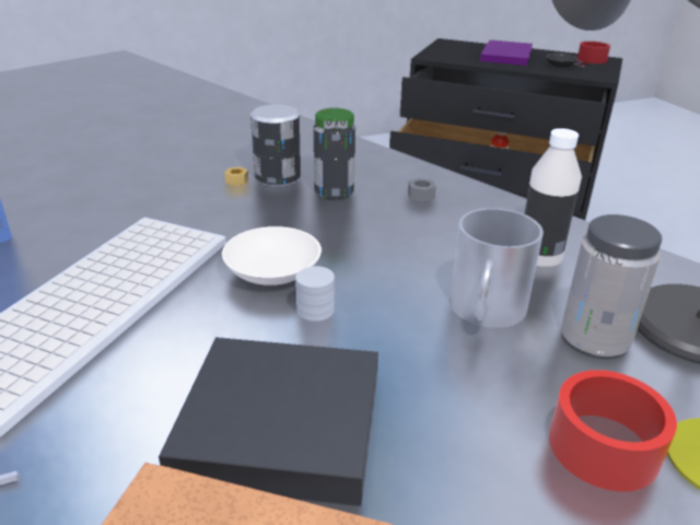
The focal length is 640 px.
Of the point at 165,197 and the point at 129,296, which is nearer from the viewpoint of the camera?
the point at 129,296

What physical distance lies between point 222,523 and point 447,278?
43.3 cm

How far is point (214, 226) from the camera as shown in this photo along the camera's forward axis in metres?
0.880

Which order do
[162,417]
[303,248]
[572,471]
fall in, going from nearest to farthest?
[572,471], [162,417], [303,248]

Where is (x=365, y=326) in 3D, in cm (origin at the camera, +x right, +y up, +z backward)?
(1.7, -7.0, -69.6)

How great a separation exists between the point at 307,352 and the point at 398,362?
100 millimetres

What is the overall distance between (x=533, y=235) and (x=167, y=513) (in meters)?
0.463

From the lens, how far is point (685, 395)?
0.613 metres

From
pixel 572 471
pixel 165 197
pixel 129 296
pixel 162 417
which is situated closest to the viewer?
pixel 572 471

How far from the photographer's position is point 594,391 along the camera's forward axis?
572 millimetres

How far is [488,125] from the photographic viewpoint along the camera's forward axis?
1.861 m

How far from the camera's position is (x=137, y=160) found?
3.517 feet

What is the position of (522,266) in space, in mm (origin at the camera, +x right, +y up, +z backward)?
(179, -4, -660)

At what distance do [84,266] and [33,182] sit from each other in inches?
12.67

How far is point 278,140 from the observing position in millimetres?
949

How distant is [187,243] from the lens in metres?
0.807

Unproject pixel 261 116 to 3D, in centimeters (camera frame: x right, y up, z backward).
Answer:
(-13.1, 21.6, -94.2)

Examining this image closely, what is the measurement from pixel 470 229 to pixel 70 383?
0.448 m

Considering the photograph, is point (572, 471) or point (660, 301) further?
point (660, 301)

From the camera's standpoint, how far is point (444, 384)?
2.034 feet

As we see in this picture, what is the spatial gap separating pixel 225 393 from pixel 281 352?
0.232ft

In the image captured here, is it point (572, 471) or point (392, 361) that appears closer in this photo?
point (572, 471)

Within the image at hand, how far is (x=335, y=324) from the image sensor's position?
0.698 meters
